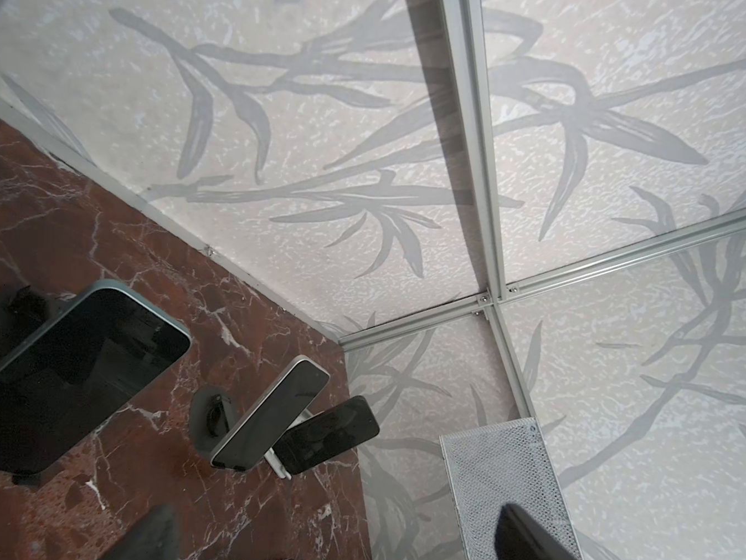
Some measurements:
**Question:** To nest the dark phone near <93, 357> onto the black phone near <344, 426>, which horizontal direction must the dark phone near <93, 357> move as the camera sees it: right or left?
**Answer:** right

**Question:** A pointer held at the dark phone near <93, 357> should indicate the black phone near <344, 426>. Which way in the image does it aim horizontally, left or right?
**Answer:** right

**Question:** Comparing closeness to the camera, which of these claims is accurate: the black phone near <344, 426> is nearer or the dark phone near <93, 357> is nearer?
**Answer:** the dark phone is nearer

